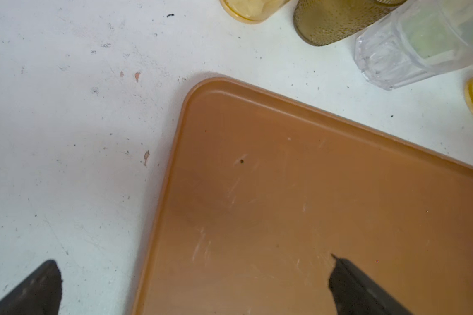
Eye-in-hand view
| the tray at column 333, row 177 along-axis distance ahead of gripper | 13.8 cm |
| sideways alignment to the tray at column 333, row 177 | Right 12.5 cm |
